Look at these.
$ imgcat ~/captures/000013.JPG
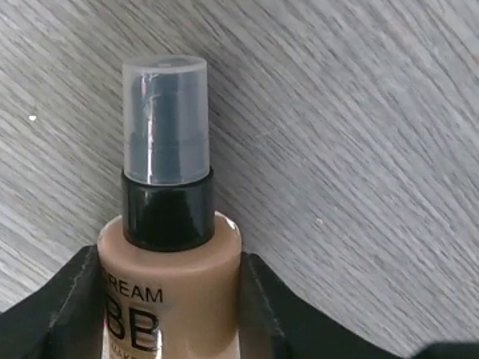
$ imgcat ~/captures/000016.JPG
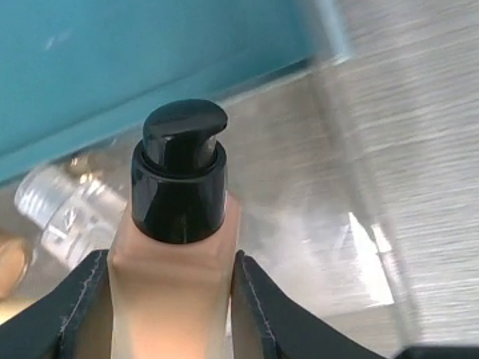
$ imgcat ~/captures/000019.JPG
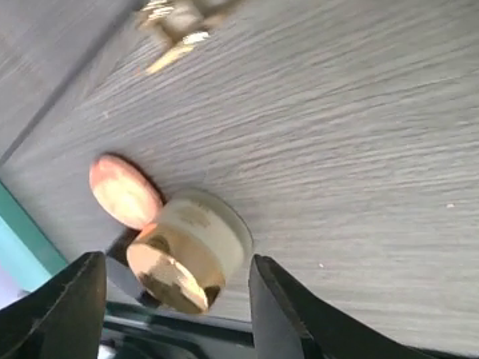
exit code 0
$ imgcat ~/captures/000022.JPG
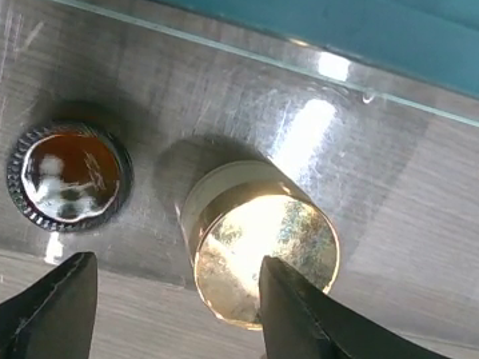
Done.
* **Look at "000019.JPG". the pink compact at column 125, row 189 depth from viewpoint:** 32 cm.
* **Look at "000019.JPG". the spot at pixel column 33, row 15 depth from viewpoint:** 27 cm.
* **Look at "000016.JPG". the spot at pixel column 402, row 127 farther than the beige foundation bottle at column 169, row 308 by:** 16 cm.
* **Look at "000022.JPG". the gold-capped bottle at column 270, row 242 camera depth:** 17 cm.
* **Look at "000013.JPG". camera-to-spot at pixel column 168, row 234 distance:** 12 cm.
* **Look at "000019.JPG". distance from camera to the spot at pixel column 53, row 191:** 41 cm.
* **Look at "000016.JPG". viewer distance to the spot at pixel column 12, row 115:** 18 cm.
